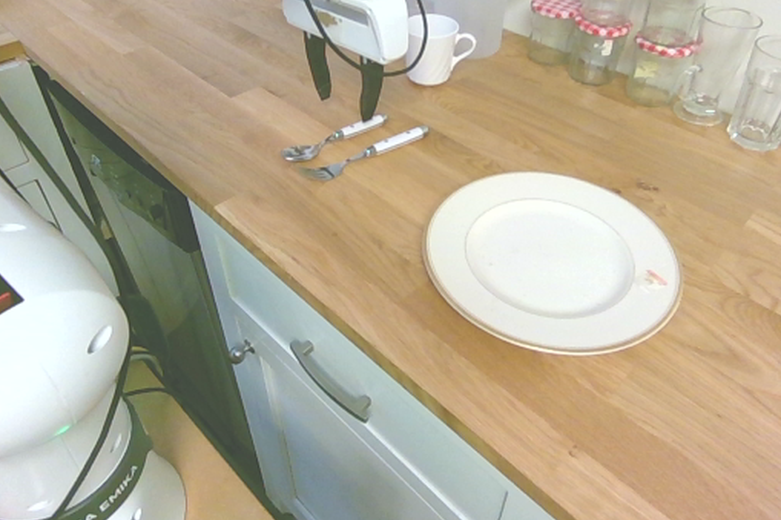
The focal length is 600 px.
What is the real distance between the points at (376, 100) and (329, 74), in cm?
9.2
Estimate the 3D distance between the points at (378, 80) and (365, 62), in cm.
3.5
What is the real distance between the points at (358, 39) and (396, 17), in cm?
5.7
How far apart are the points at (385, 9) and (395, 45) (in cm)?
4.1
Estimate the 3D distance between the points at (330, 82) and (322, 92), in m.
0.02
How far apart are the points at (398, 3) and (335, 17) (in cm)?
8.9
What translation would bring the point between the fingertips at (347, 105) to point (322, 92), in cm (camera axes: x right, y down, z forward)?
-3.4, -1.9, 1.5
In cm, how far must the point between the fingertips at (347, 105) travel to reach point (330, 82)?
4.4
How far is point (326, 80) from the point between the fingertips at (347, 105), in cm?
4.6
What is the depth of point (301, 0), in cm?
74.6
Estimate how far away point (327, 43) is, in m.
0.79
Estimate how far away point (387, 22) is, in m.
0.66
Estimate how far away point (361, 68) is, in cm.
72.6
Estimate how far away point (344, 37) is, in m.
0.71
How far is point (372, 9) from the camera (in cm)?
64.5
